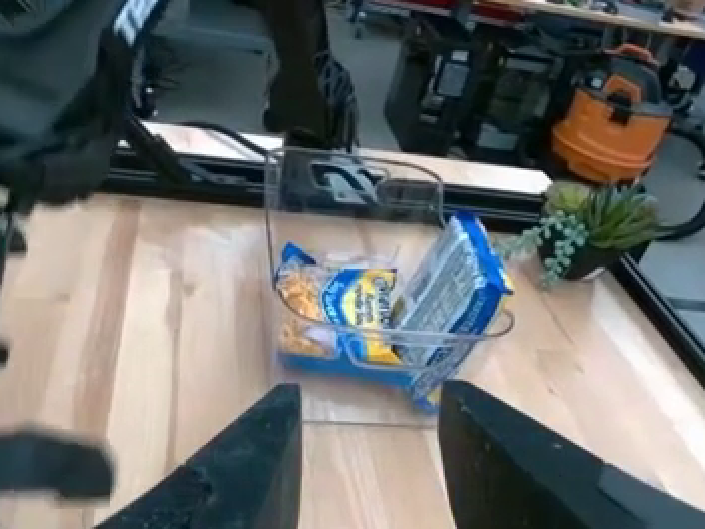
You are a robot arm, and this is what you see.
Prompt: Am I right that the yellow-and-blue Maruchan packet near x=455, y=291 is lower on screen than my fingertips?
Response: No.

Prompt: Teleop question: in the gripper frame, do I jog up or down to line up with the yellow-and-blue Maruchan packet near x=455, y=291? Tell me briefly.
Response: The gripper should go down.

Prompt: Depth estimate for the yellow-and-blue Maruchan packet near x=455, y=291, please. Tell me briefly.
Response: Looks like 479 millimetres.

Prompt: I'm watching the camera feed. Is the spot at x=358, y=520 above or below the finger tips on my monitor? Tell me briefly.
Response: The spot at x=358, y=520 appears below the finger tips in the picture.

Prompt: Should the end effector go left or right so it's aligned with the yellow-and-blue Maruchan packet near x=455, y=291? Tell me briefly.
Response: The answer is right.

